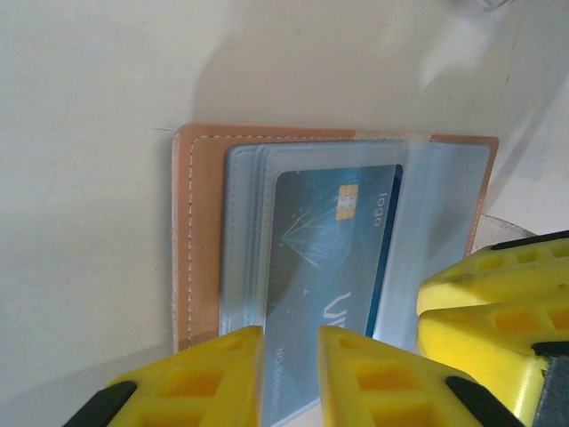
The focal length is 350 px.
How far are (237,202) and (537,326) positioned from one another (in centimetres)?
8.9

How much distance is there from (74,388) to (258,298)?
48 millimetres

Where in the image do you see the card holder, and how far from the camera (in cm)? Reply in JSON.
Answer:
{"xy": [196, 240], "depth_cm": 8.3}

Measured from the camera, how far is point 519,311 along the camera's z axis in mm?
100

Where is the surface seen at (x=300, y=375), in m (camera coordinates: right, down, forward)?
(0.005, 0.055, 0.118)

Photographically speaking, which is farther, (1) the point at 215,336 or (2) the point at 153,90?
(1) the point at 215,336

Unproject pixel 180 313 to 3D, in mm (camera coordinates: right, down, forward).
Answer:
(-26, 25, 88)

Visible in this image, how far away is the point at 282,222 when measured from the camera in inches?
3.67

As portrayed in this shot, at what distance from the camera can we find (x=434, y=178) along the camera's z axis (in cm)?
13.3

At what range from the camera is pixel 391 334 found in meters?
0.149

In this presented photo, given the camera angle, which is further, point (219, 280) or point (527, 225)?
point (527, 225)

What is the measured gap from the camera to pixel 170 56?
0.241 feet

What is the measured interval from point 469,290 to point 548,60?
0.152 m

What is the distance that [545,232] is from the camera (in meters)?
0.284

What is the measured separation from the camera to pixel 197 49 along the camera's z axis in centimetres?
7.6

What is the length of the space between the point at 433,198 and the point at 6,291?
0.440 feet

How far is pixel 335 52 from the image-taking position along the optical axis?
100mm

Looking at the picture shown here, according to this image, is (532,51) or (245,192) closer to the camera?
(245,192)
